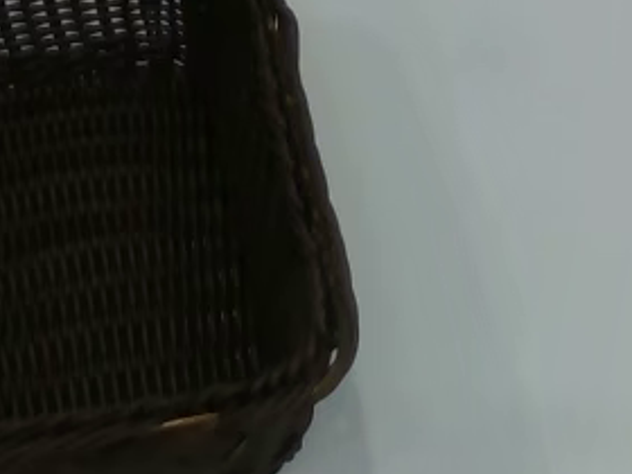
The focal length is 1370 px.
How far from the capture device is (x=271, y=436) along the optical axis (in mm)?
470

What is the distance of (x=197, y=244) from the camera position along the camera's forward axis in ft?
1.897

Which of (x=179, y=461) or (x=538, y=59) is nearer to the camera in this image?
(x=179, y=461)

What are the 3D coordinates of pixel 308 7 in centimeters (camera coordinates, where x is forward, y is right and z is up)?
(67.6, -0.4, 11.0)

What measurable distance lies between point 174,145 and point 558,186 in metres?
0.169

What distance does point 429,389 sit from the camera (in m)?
0.547

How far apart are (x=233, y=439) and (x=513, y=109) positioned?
0.824 feet

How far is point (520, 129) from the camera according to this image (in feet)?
2.070

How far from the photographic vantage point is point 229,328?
0.553 metres

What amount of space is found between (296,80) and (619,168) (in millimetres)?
174

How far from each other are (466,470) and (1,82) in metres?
0.280

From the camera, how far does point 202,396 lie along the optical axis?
0.432m

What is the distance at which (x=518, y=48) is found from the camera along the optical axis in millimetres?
661

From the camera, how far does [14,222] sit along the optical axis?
22.99 inches

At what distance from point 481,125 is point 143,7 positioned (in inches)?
6.38

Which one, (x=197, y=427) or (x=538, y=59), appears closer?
(x=197, y=427)

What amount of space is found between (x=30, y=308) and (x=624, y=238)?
9.92 inches

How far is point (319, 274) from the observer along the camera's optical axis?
1.509 feet

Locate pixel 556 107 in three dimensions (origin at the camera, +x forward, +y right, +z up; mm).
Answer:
(640, 109, 58)

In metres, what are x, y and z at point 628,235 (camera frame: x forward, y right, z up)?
(0.596, 0.132, 0.000)
